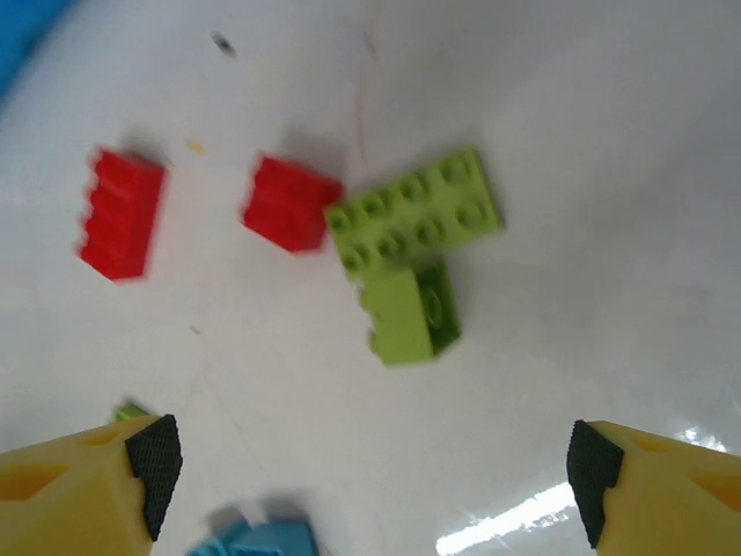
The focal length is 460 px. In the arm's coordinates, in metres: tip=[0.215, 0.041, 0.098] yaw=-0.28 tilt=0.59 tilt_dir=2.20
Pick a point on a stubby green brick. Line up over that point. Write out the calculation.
Stubby green brick: pixel (406, 313)
Going straight down, the gripper lands at: (481, 344)
Offset right in the picture ≈ -0.017 m
Offset up in the picture ≈ 0.016 m
Picture right, in the arm's axes = (cos(yaw), sin(yaw)) = (cos(-0.28), sin(-0.28)) = (0.961, -0.276)
Picture up, in the arm's axes = (-sin(yaw), cos(yaw)) = (0.276, 0.961)
Move = offset right · picture right + offset up · picture up = -0.017 · (0.961, -0.276) + 0.016 · (0.276, 0.961) = (-0.012, 0.020) m
Goal = tip + move = (0.215, 0.041) + (-0.012, 0.020) = (0.203, 0.061) m
Length of the move = √((-0.012)² + 0.020²) = 0.023 m
Lined up already (within 0.02 m)? 0.023 ≥ 0.02, so no
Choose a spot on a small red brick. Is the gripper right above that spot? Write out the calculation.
Small red brick: pixel (290, 205)
Going straight down, the gripper lands at: (481, 344)
Offset right in the picture ≈ -0.071 m
Offset up in the picture ≈ 0.051 m
Picture right, in the arm's axes = (cos(yaw), sin(yaw)) = (cos(-0.28), sin(-0.28)) = (0.961, -0.276)
Picture up, in the arm's axes = (-sin(yaw), cos(yaw)) = (0.276, 0.961)
Move = offset right · picture right + offset up · picture up = -0.071 · (0.961, -0.276) + 0.051 · (0.276, 0.961) = (-0.054, 0.069) m
Goal = tip + move = (0.215, 0.041) + (-0.054, 0.069) = (0.161, 0.110) m
Length of the move = √((-0.054)² + 0.069²) = 0.088 m
Lined up (within 0.02 m)? 0.088 ≥ 0.02, so no
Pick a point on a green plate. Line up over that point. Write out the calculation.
Green plate: pixel (417, 216)
Going straight down, the gripper lands at: (481, 344)
Offset right in the picture ≈ -0.022 m
Offset up in the picture ≈ 0.048 m
Picture right, in the arm's axes = (cos(yaw), sin(yaw)) = (cos(-0.28), sin(-0.28)) = (0.961, -0.276)
Picture up, in the arm's axes = (-sin(yaw), cos(yaw)) = (0.276, 0.961)
Move = offset right · picture right + offset up · picture up = -0.022 · (0.961, -0.276) + 0.048 · (0.276, 0.961) = (-0.008, 0.052) m
Goal = tip + move = (0.215, 0.041) + (-0.008, 0.052) = (0.207, 0.093) m
Length of the move = √((-0.008)² + 0.052²) = 0.053 m
Lined up already (within 0.02 m)? 0.053 ≥ 0.02, so no
